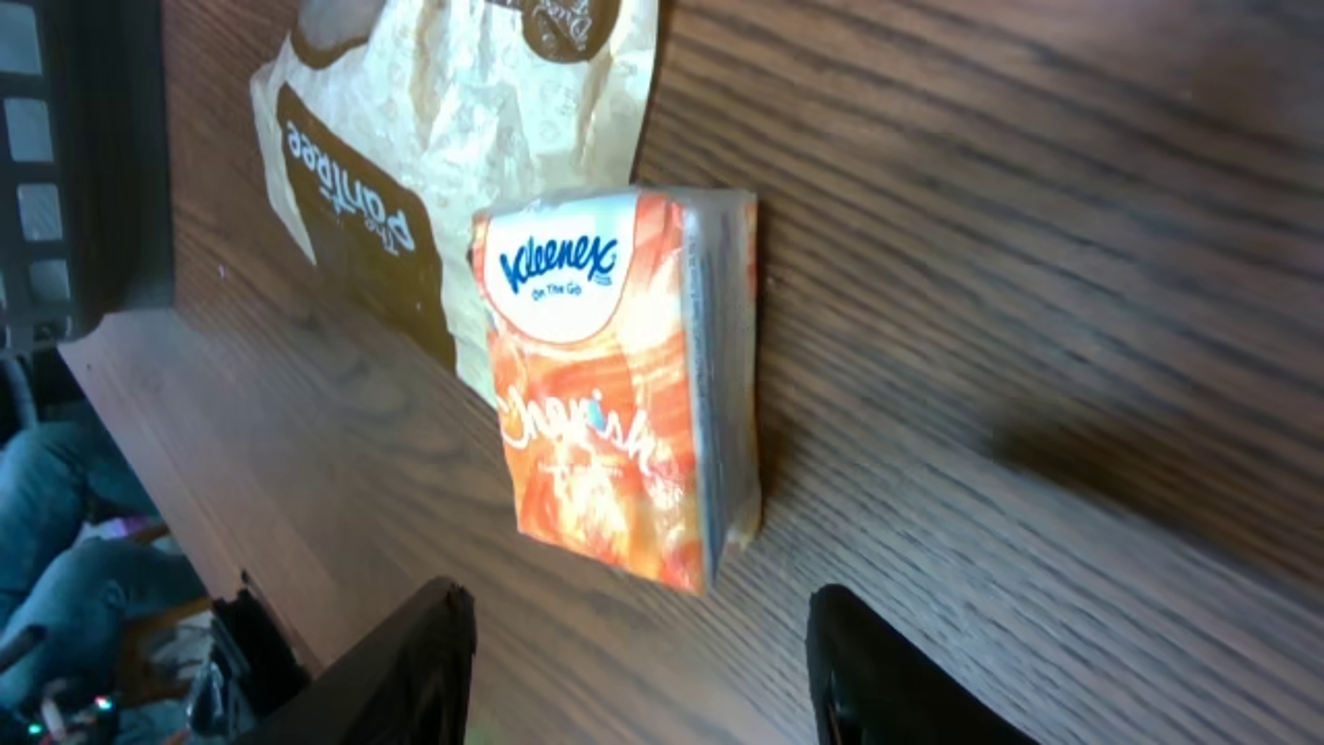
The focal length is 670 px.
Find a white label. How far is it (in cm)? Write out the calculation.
Position in the image: (559, 255)
Opposite edges: (560, 205), (560, 342)
Size in the image = 342 - 205 = 137 px
Actual size ≈ 2.5 cm
Distance = focal length × actual size / size in the image = 670 × 2.5 / 137 = 12.2 cm
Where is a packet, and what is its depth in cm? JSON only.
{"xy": [613, 270], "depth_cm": 11.5}
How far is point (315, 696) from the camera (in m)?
0.062
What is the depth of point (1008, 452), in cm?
11.2
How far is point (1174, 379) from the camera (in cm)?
9.6
